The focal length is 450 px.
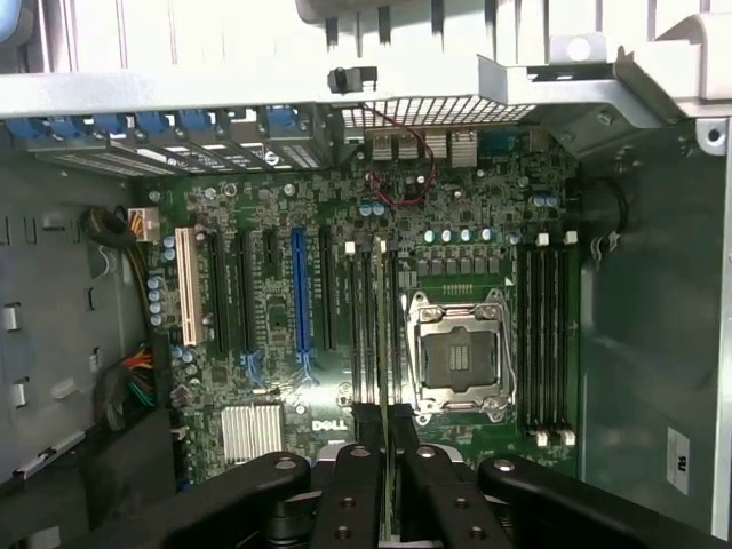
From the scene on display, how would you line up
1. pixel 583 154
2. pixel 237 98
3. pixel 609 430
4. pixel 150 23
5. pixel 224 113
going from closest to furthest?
pixel 237 98 → pixel 224 113 → pixel 583 154 → pixel 609 430 → pixel 150 23

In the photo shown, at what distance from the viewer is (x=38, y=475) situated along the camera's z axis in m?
0.23

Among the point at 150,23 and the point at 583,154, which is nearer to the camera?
the point at 583,154

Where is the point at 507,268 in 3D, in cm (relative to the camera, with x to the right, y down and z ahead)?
(10.6, -0.9, 33.5)

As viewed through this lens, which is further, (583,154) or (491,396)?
(491,396)

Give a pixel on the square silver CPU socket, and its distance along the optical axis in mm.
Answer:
(458,356), 339 mm

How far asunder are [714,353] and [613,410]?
0.12 meters

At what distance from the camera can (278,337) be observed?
13.47 inches

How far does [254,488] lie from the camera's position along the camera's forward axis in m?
0.09

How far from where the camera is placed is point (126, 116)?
0.712 ft

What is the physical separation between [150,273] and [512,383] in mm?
286

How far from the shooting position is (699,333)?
8.09 inches

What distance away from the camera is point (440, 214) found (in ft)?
1.09

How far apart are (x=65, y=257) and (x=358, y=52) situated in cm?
24.8

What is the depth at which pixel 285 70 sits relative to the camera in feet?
0.58

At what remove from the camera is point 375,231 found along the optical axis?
333 mm

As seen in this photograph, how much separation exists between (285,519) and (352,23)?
347 mm

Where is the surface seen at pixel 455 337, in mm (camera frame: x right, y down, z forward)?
(68, 44, 338)
